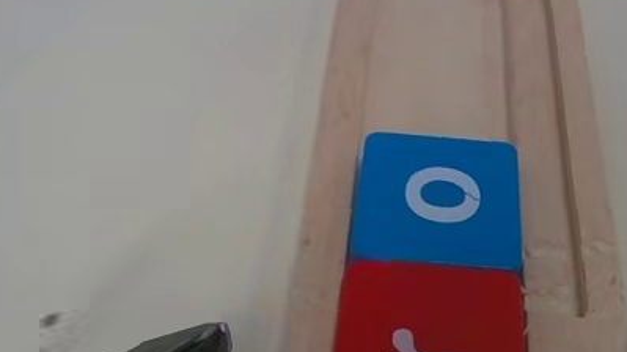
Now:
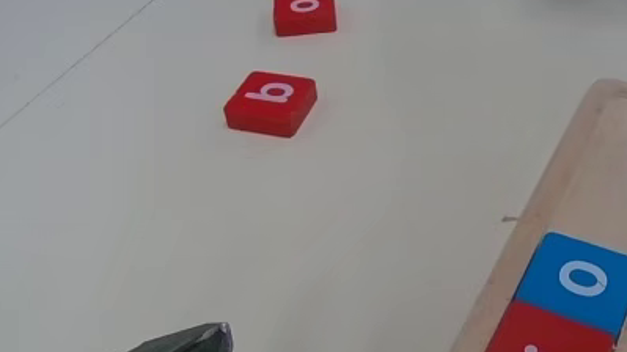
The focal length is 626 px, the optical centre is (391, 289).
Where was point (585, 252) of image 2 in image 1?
moved
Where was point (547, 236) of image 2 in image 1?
moved
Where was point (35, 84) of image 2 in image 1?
out of view
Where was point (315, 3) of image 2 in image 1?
out of view
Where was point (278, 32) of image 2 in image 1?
out of view
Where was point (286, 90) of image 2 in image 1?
out of view
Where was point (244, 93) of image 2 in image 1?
out of view
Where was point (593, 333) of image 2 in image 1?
moved
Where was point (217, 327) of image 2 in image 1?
on the gripper
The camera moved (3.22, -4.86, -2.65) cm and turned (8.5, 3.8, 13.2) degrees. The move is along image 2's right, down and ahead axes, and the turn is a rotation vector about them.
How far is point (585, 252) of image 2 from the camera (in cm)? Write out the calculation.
Same point in image 1: it moved, so can't triangulate
Depth by eye ≈ 17.7 cm
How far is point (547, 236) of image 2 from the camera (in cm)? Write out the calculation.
Same point in image 1: it moved, so can't triangulate
Depth by eye ≈ 18.2 cm
